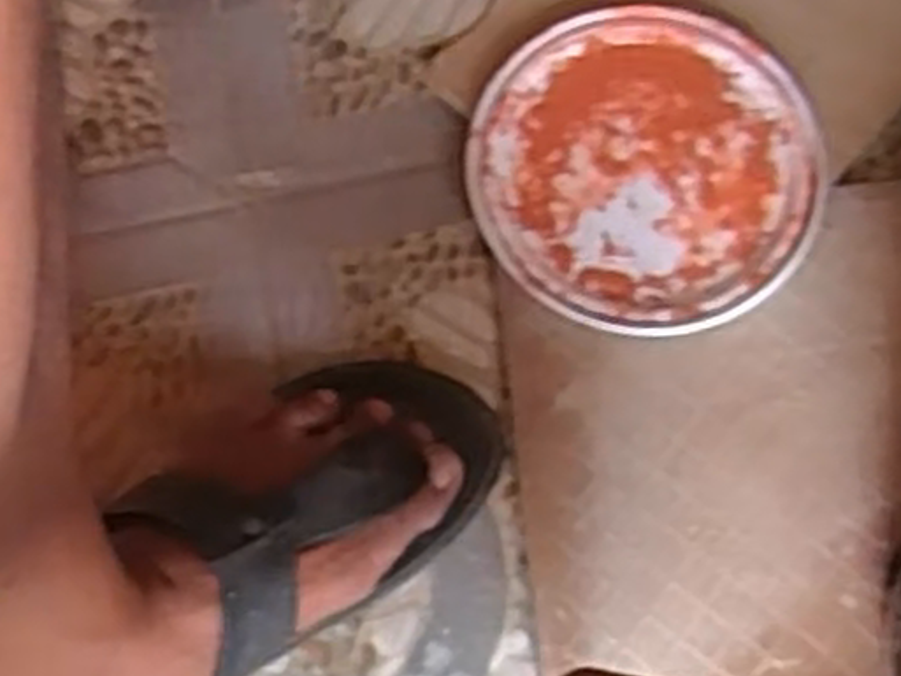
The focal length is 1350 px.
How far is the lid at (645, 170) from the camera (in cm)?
69.2
